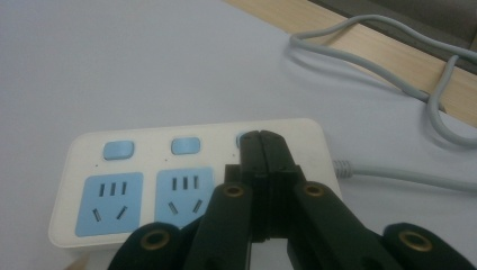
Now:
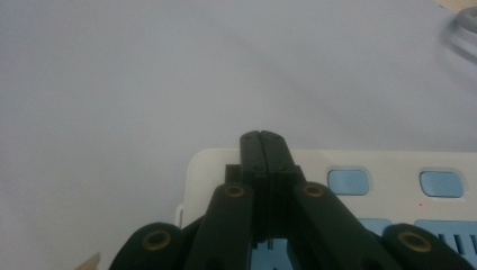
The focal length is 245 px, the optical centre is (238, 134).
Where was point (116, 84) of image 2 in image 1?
[29, 101]
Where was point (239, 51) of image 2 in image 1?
[133, 70]
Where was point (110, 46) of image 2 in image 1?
[27, 73]
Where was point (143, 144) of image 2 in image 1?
[47, 143]
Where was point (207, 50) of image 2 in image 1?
[108, 71]
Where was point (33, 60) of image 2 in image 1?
out of view
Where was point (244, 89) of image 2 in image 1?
[135, 97]
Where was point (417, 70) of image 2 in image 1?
[267, 75]
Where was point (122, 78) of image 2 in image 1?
[34, 96]
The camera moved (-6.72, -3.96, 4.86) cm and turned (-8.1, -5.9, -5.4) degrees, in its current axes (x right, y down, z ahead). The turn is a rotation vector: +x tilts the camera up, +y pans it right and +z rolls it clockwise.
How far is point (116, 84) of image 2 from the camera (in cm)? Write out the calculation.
Match in image 1: (29, 101)
Lens distortion: small
With the camera's turn undone = (29, 101) rotated by (8.1, 5.9, 5.4) degrees = (69, 51)
Disparity in x = 69 - 116 = -47 px
Pixels from centre = 69 - 238 = -169 px
Depth = (focal length × move right - pixels from centre × move ahead) / disparity = (245 × (-6.72) - (-169) × 4.86) / (-47) = (-1646.4 - (-821.34)) / (-47) = -825.06 / (-47) = 17.6 cm
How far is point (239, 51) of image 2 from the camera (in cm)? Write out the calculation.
Match in image 1: (133, 70)
Lens distortion: small
With the camera's turn undone = (133, 70) rotated by (8.1, 5.9, 5.4) degrees = (165, 26)
Disparity in x = 165 - 239 = -74 px
Pixels from centre = 165 - 238 = -73 px
Depth = (focal length × move right - pixels from centre × move ahead) / disparity = (245 × (-6.72) - (-73) × 4.86) / (-74) = (-1646.4 - (-354.78)) / (-74) = -1291.62 / (-74) = 17.5 cm
